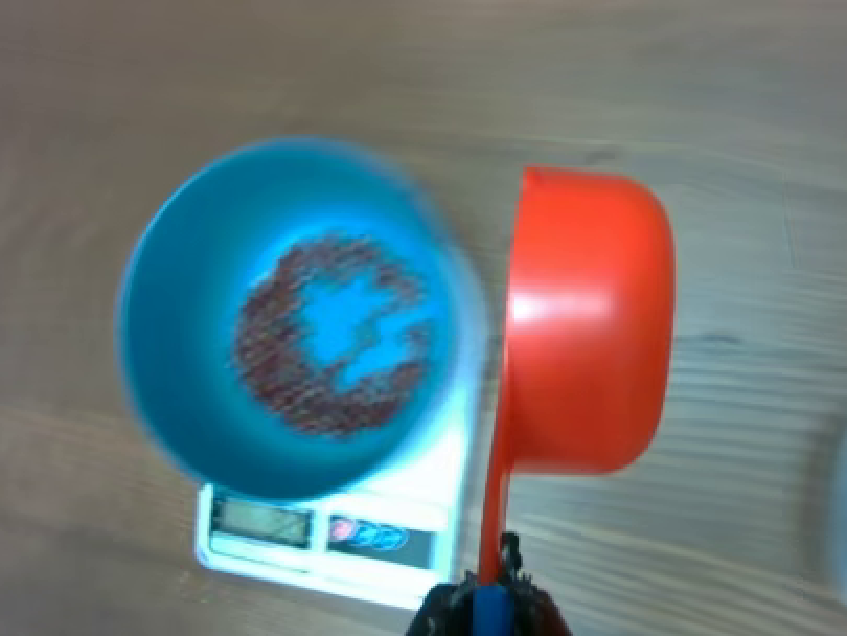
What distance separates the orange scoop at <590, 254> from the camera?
4.1 inches.

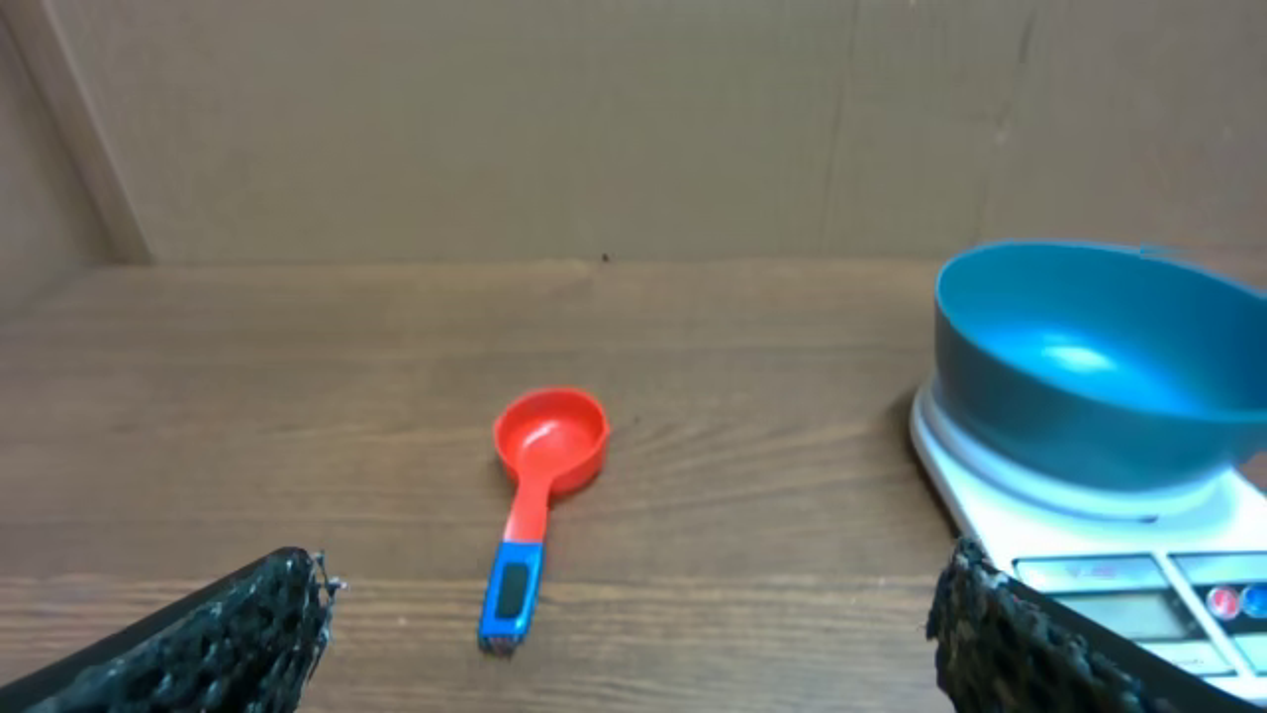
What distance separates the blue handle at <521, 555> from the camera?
12.2 inches.

